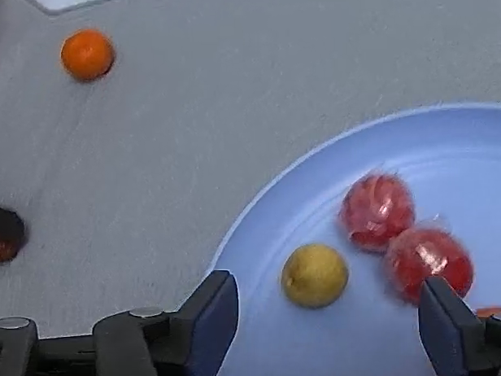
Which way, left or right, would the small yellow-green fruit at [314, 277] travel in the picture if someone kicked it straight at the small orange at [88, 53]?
left
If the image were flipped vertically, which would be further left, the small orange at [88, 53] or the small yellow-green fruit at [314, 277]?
the small orange
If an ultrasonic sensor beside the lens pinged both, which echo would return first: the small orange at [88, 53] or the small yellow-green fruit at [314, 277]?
the small yellow-green fruit
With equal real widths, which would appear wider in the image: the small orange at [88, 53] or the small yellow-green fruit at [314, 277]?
the small yellow-green fruit
